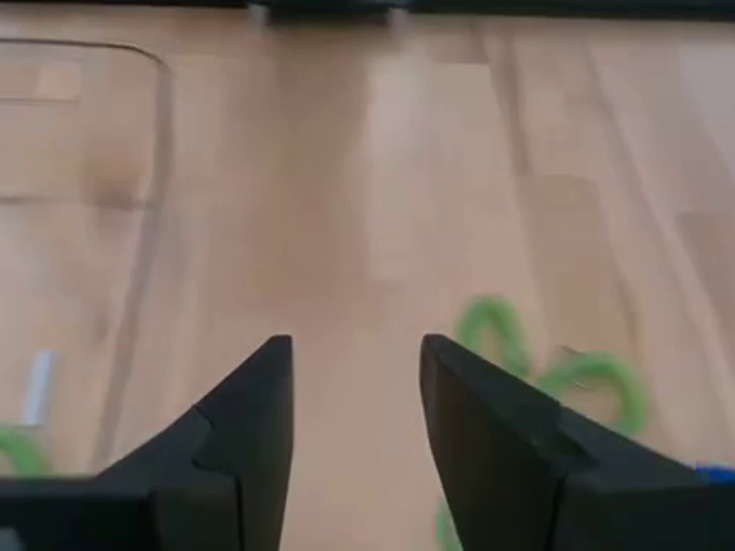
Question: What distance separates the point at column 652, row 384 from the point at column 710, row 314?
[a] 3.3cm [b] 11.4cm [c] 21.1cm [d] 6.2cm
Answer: d

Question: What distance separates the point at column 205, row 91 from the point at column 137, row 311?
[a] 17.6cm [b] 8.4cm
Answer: a

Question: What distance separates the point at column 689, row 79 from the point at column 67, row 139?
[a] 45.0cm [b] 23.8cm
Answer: a

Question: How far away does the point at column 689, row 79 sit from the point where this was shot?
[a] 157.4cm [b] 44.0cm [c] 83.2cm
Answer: b

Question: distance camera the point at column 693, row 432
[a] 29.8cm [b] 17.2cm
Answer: a

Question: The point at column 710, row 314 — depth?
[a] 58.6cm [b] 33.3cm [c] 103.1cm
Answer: b

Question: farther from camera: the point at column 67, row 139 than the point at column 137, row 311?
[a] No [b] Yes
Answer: b

